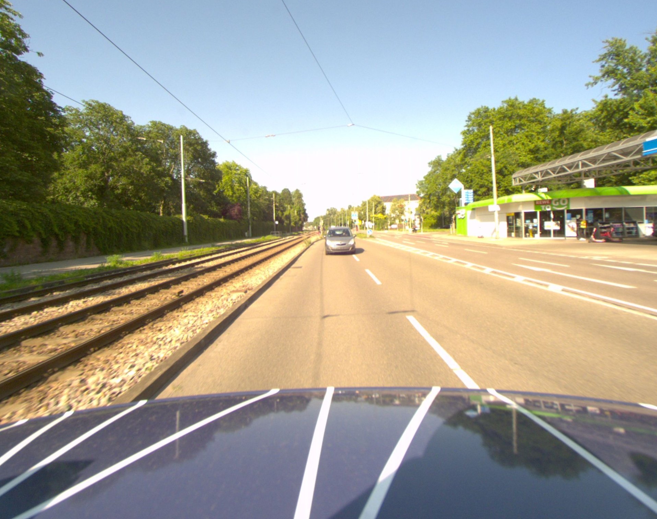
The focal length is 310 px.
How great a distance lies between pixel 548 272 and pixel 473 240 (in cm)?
2089

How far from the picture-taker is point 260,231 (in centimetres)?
6186

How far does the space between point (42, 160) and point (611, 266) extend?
1084 inches

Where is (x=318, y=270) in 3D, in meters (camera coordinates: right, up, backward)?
(-0.37, -0.39, -12.38)

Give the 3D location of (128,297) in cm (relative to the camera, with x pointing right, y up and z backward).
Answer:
(-547, -99, -875)

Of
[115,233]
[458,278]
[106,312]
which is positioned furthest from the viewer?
[115,233]

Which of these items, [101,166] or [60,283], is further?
[101,166]

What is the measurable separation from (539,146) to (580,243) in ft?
108

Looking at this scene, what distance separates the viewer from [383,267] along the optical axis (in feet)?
40.4

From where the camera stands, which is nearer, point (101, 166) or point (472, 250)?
point (472, 250)

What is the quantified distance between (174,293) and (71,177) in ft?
105

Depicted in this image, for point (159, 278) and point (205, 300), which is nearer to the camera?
point (205, 300)

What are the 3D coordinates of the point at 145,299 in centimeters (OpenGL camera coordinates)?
(-467, -98, -816)

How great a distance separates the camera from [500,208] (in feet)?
95.5

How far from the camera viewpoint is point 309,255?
738 inches

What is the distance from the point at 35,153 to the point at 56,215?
4116 millimetres

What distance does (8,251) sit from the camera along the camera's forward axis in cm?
1393

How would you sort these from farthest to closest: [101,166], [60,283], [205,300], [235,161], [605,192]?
[235,161] → [101,166] → [605,192] → [60,283] → [205,300]

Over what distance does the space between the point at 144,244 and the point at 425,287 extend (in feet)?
72.6

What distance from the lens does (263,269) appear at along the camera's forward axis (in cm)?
1309

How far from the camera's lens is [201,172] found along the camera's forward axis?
42984 millimetres

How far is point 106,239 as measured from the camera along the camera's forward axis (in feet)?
64.0

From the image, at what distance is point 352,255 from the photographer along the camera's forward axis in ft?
56.9
